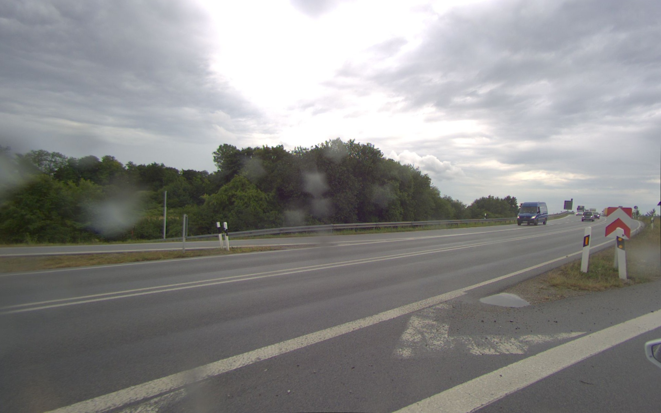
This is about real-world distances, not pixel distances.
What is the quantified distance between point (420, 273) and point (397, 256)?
2723mm

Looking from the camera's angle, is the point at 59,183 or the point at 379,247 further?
the point at 59,183

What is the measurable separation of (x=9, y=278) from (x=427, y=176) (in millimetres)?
48153

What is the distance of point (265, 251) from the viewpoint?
38.8 feet

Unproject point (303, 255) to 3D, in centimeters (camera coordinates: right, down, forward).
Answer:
(-92, 140, 1058)

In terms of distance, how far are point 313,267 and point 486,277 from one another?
12.8 feet

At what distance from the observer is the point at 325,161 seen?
36.2m

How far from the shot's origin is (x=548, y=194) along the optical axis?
9.32 meters

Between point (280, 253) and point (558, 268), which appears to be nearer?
point (558, 268)

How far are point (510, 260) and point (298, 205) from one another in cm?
3203

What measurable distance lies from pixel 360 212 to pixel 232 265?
35.9 metres

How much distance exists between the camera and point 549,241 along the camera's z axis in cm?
924

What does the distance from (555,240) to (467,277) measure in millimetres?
3942

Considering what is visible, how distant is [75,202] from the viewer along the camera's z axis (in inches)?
1194

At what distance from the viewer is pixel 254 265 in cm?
926

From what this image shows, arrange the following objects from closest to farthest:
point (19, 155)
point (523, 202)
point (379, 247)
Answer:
1. point (379, 247)
2. point (523, 202)
3. point (19, 155)

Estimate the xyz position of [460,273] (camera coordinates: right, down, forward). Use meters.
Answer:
(2.76, 1.35, 7.36)

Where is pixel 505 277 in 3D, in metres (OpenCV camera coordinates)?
(3.62, 1.37, 7.10)

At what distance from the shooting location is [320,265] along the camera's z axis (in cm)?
873

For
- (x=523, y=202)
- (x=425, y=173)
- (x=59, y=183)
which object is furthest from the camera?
(x=425, y=173)

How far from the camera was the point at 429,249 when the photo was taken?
40.4 feet

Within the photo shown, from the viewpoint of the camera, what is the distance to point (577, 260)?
8.44m

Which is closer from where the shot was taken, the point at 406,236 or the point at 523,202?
the point at 406,236
